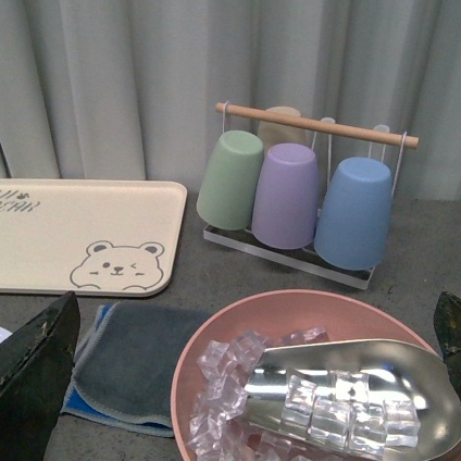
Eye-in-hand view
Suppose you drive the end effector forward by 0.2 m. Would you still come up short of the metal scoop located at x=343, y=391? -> nope
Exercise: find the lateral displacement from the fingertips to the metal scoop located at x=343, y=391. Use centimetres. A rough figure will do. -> right 8 cm
